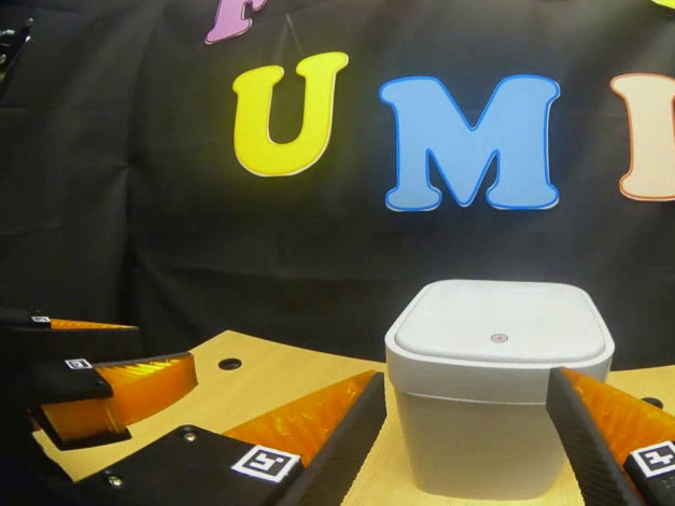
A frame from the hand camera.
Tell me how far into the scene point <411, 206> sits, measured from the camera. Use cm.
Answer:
about 64.3 centimeters
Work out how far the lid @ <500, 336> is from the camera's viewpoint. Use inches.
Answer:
about 10.2 inches
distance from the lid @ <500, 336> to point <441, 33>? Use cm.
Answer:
about 63.9 centimeters
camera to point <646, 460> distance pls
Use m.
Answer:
about 0.045 meters
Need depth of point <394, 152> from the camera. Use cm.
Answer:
about 62.9 centimeters
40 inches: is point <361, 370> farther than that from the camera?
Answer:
no
